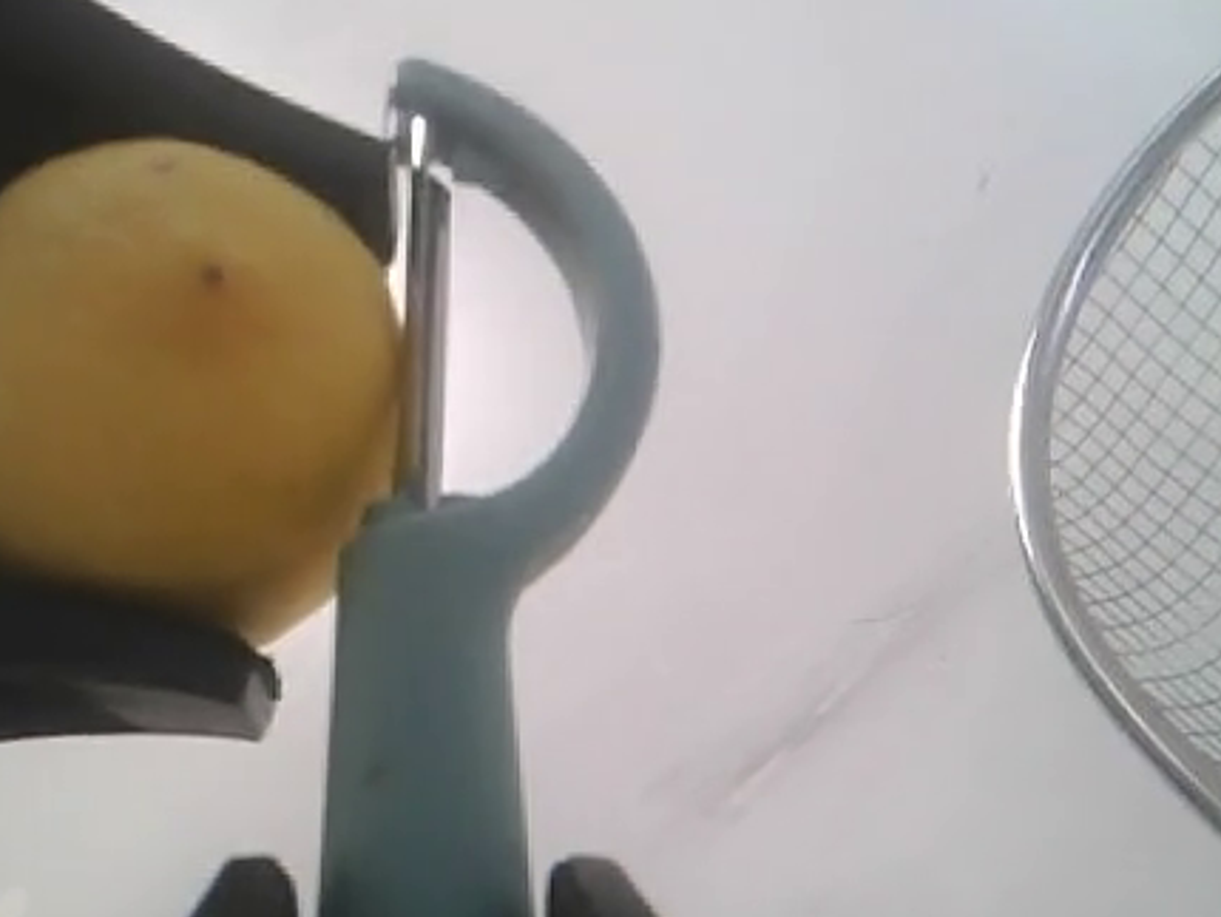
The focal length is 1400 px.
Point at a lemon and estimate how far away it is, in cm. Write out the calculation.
Position in the image: (151, 373)
Edges: (106, 589), (213, 151)
Apparent span = sqrt((213 - 106)**2 + (589 - 151)**2) = 451 px
Actual span ~ 4.9 cm
Depth = focal length * actual span / apparent span = 1400 * 4.9 / 451 = 15.2 cm
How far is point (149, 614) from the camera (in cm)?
14.7
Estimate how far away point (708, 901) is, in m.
0.334
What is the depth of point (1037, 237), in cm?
35.9
